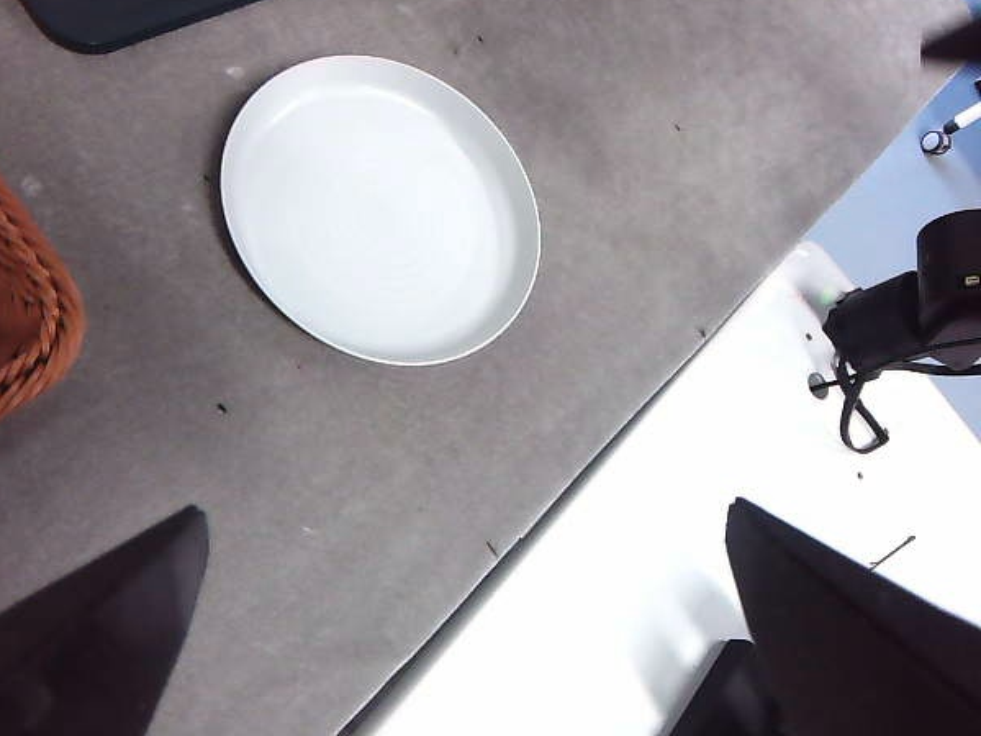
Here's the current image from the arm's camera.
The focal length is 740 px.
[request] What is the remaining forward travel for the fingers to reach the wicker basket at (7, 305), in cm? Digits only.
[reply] 17.7
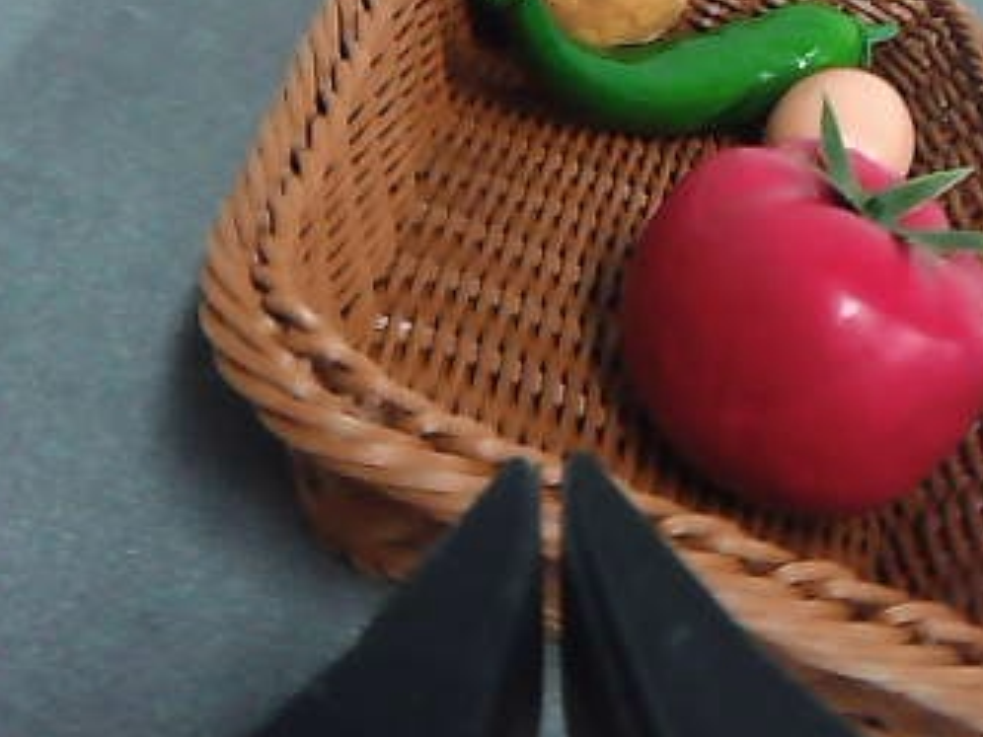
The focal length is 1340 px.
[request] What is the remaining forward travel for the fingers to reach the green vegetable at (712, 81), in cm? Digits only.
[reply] 27.4
